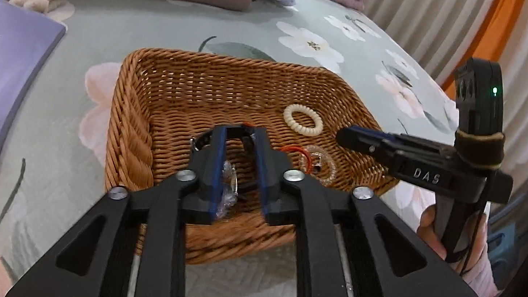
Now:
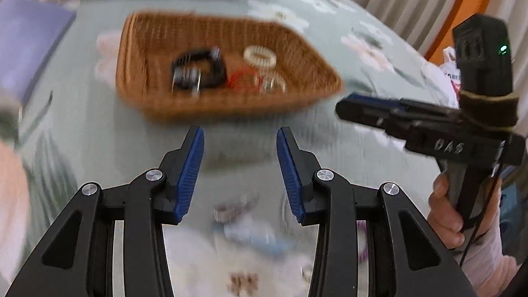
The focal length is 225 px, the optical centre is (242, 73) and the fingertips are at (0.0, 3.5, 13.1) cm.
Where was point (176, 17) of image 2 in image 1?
[197, 58]
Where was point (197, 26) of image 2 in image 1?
[225, 72]
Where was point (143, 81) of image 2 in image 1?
[147, 161]
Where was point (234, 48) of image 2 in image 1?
[271, 106]
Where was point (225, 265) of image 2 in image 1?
out of view
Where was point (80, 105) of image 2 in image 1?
[61, 190]
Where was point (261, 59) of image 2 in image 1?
[305, 124]
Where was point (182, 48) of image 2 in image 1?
[203, 105]
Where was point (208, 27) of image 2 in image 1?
[241, 74]
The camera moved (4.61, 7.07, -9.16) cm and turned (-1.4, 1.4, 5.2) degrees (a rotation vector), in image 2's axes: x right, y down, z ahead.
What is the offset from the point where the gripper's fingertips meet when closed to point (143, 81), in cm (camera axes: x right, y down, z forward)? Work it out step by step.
Match in image 1: (147, 161)
Lens distortion: too large to triangulate
Estimated depth ≈ 25.9 cm
Right of the camera ≈ -12.1 cm
Down from the camera ≈ 1.0 cm
From the fingertips = (right, down, depth) - fingertips = (-12.1, 1.0, 25.9) - (0.0, 3.5, 13.1) = (-12.1, -2.5, 12.8) cm
Would closing now pinch that exact spot? no
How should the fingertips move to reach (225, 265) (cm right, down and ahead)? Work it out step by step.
Match in image 1: out of view, so can't triangulate
Estimated depth ≈ 13.8 cm
Right of the camera ≈ -1.4 cm
Down from the camera ≈ 16.2 cm
From the fingertips = (right, down, depth) - fingertips = (-1.4, 16.2, 13.8) - (0.0, 3.5, 13.1) = (-1.4, 12.7, 0.7) cm
Would closing now pinch that exact spot? no
